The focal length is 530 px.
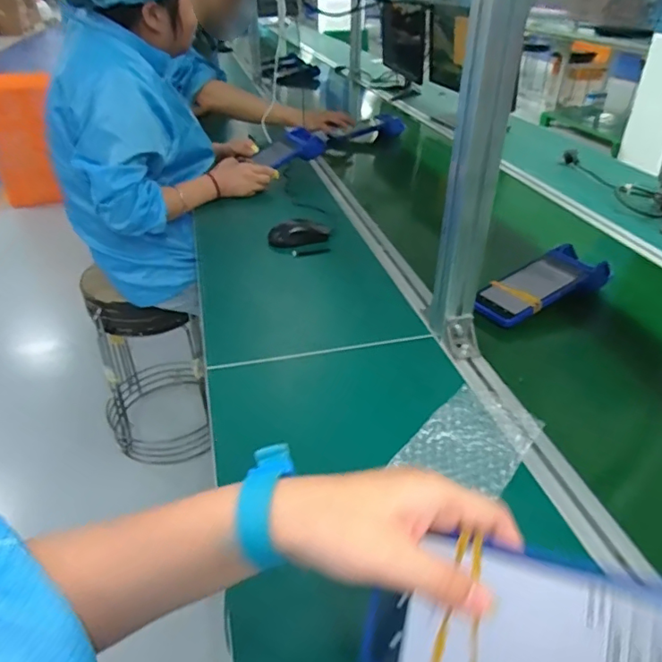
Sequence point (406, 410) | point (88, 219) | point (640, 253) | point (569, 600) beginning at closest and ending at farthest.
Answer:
point (569, 600) < point (406, 410) < point (640, 253) < point (88, 219)

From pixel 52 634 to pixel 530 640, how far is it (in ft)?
0.74

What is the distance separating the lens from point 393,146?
1.61 m

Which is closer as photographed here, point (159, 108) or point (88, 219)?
point (159, 108)

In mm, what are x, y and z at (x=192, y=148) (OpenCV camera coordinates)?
(-287, -380, 1097)

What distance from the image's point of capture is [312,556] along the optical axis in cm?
25.7

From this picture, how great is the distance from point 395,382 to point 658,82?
2.04 m

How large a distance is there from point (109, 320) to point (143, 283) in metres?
0.14

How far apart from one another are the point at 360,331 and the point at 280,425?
0.21 metres

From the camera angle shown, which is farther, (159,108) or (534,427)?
(159,108)

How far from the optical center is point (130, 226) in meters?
0.96

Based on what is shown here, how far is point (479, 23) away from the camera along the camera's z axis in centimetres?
49.6

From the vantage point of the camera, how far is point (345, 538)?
0.840ft

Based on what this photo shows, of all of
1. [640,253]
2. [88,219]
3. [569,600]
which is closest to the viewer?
[569,600]

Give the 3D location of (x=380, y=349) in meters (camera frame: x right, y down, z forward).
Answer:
(0.065, 0.024, 0.690)

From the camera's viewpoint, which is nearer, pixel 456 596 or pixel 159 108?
pixel 456 596

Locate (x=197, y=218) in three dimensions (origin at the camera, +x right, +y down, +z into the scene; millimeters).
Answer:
(-268, -225, 1059)

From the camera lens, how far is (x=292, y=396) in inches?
26.75

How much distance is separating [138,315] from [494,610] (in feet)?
3.63

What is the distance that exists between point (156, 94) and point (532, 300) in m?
0.76

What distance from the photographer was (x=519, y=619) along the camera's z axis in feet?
0.85

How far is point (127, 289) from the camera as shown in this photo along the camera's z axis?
1.16 m

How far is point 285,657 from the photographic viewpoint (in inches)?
14.16
